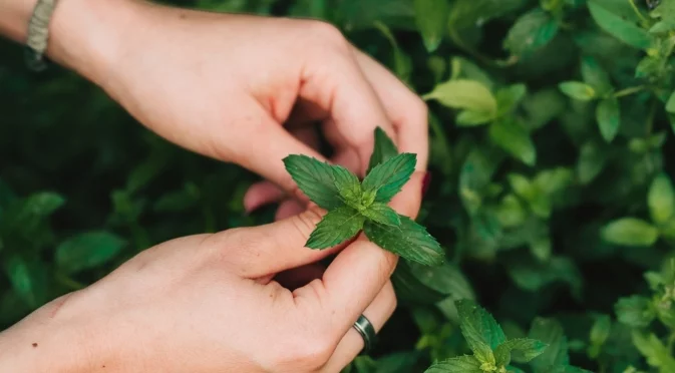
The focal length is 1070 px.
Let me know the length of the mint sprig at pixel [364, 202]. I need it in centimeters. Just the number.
8.3
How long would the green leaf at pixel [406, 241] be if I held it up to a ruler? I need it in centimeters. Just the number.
3.8
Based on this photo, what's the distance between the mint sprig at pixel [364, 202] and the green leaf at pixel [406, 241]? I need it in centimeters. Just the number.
2.6
